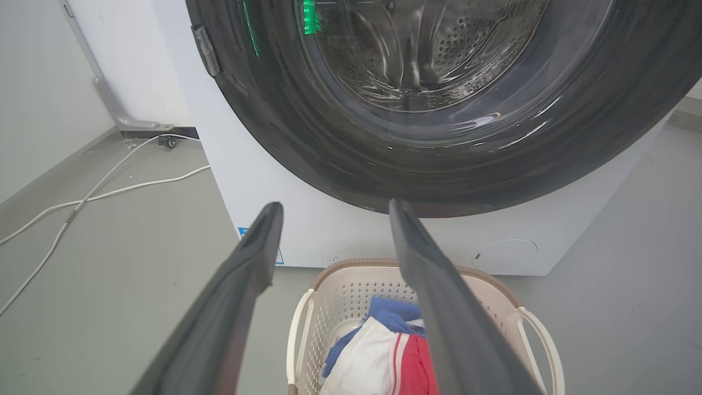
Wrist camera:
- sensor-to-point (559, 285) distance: 546 mm
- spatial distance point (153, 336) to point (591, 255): 937 mm
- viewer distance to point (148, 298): 536 mm
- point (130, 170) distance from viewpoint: 895 mm
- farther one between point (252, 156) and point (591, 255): point (591, 255)
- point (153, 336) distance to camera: 478 mm
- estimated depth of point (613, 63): 250 mm
